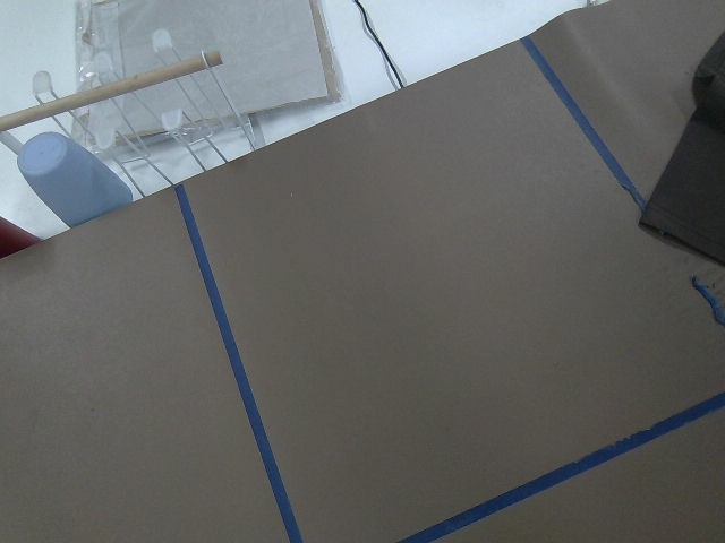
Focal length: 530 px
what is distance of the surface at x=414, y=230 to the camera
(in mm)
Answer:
509
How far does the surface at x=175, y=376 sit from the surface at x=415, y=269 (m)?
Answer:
0.244
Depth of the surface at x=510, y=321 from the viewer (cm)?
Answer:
47.0
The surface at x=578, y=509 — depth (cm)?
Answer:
41.5
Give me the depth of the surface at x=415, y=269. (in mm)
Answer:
496
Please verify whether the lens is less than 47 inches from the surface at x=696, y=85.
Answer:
Yes.
